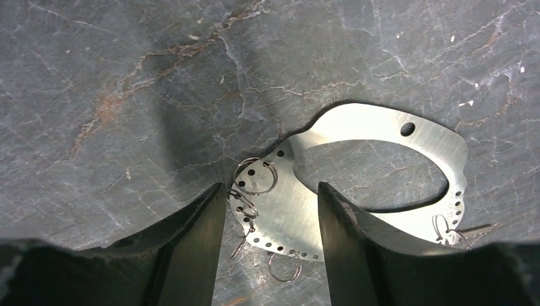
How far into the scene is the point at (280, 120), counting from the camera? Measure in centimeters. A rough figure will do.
Around 14 cm.
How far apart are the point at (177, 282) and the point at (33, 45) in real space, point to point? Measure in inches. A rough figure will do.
Around 4 in.
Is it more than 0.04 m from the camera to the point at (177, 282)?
Yes.
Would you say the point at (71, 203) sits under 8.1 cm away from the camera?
No.
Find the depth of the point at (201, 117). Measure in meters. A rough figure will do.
Around 0.14 m.
